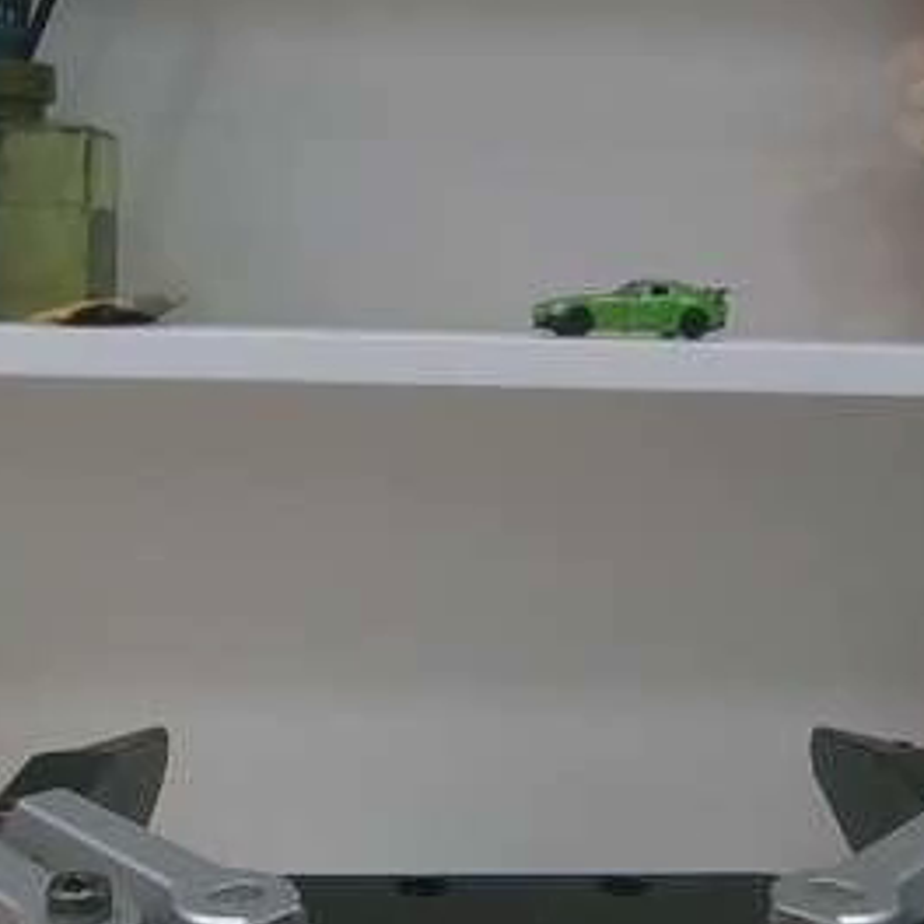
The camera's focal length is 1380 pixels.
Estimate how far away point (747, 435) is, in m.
0.765
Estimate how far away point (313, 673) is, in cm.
77.1
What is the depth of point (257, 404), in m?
0.756
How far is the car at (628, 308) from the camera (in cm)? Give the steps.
True size ≈ 8.3 cm
Edge pixels: (534, 306), (730, 311)
Size in the image = √((730 - 534)² + (311 - 306)²) = 196 px
Depth = focal length × true size / size in the image = 1380 × 8.3 / 196 = 58.4 cm
